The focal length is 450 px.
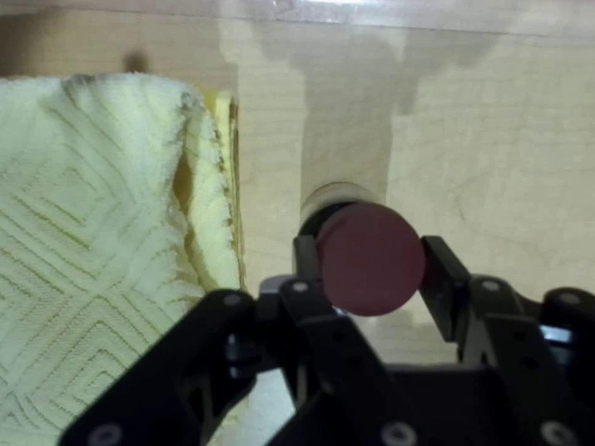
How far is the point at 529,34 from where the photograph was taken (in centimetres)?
23.3

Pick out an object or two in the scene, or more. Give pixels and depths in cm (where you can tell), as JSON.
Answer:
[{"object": "round dark red lid", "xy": [372, 260], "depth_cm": 16.2}, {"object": "bottle", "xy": [323, 217]}]

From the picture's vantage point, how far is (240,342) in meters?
0.113

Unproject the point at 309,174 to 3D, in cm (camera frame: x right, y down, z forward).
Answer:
(0.7, -2.7, 25.1)

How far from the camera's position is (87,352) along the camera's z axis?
0.238 m

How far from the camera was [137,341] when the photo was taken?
0.240 meters

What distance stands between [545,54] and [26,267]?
11.09 inches

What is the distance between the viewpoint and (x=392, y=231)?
0.531 feet

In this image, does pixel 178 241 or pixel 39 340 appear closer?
pixel 178 241

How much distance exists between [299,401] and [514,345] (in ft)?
0.164

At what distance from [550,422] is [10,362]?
258 mm

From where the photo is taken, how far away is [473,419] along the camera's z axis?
84 mm

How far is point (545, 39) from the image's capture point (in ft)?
0.764

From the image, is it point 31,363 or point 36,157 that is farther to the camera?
point 31,363

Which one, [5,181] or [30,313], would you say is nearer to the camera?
[5,181]

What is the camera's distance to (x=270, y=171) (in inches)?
9.90

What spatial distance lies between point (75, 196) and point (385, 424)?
0.187m

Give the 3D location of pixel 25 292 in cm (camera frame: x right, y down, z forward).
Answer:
(-13.7, 3.5, 22.6)
